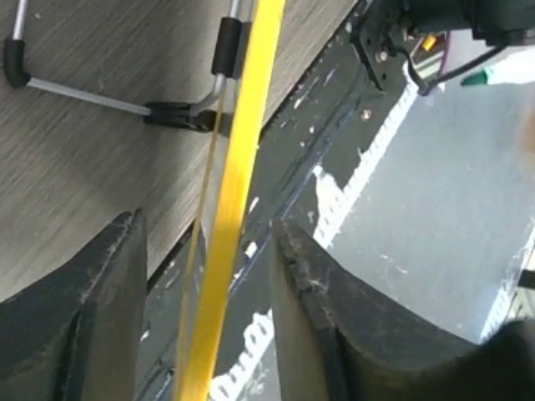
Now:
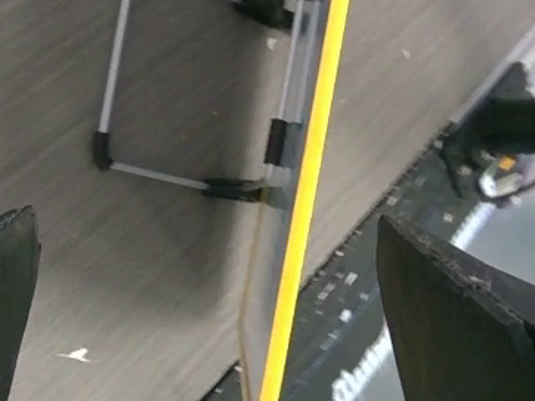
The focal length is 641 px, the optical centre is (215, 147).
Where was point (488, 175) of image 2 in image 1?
[410, 59]
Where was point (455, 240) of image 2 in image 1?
[377, 139]
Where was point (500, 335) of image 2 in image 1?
on the gripper
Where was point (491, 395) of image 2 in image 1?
on the gripper
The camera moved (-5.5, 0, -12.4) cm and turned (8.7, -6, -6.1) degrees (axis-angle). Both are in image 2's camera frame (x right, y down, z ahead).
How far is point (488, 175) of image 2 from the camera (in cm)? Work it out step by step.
Match in image 1: (410, 59)
Lens distortion: small
Without the rotation = (410, 59) rotated by (-8.7, 6, 6.1) degrees = (488, 181)
Shift in y = 181 - 175 = 6 px, too small to triangulate
Estimated depth: about 71.8 cm
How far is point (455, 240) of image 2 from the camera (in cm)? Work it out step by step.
Match in image 1: (377, 139)
Lens distortion: small
Without the rotation = (377, 139) rotated by (-8.7, 6, 6.1) degrees = (448, 260)
Shift in y = 260 - 240 = 20 px
Pixels from centre = 260 - 147 = 113 px
Depth = (focal length * move down - pixels from centre * move ahead) / shift = (641 * 0 - 113 * (-12.4)) / 20 = (0 - (-1401.2)) / 20 = 1401.2 / 20 = 70.1 cm
